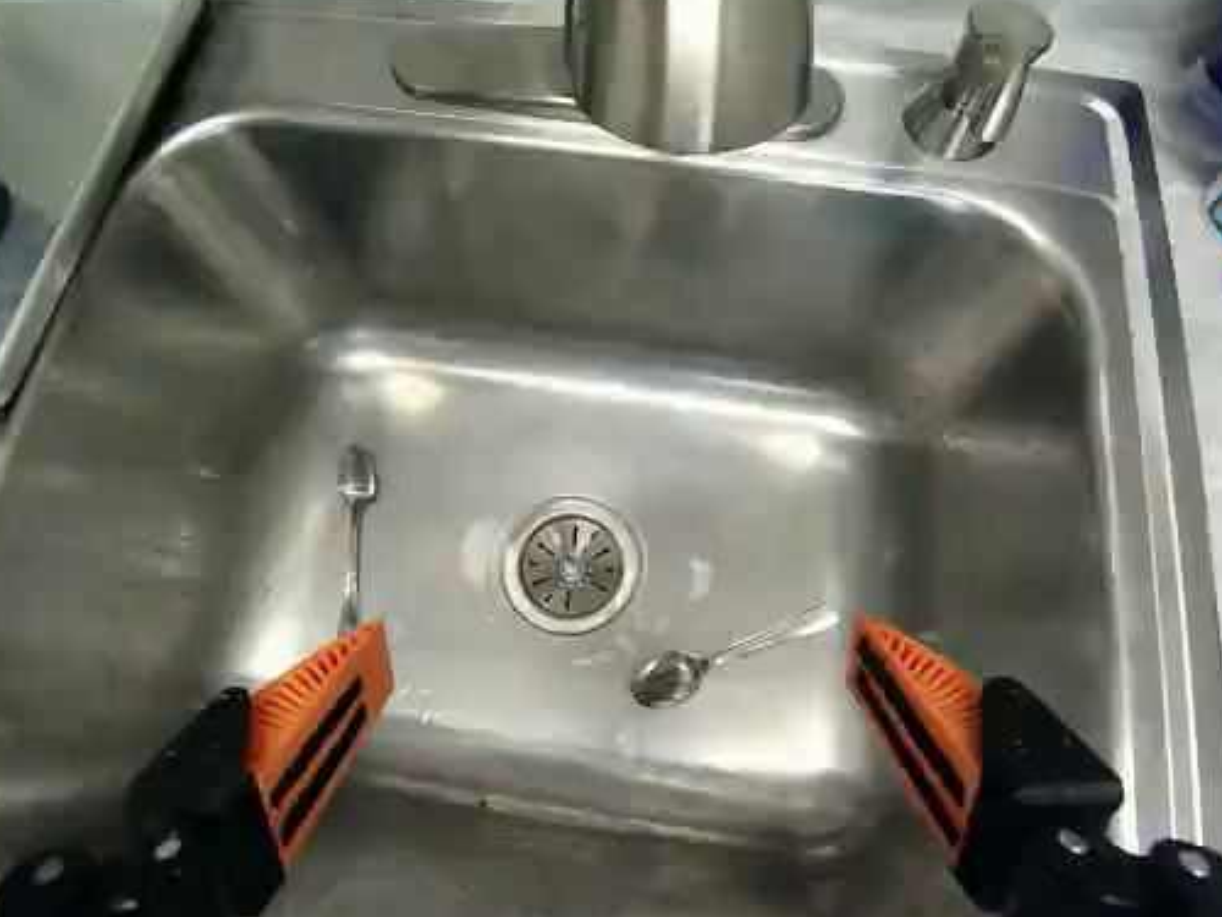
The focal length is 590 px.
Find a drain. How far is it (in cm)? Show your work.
Pixel: (573, 558)
Endpoints: (521, 614), (617, 517)
Apparent size = √((617 - 521)² + (614 - 517)²) = 136 px
Actual size ≈ 11.2 cm
Distance from the camera = focal length × actual size / apparent size = 590 × 11.2 / 136 = 48.6 cm
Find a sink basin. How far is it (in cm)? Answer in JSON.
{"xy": [839, 370], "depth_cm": 46.0}
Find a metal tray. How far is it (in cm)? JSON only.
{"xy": [35, 47], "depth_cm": 35.4}
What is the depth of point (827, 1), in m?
0.350
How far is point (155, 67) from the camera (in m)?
0.320
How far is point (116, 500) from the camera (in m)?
0.348
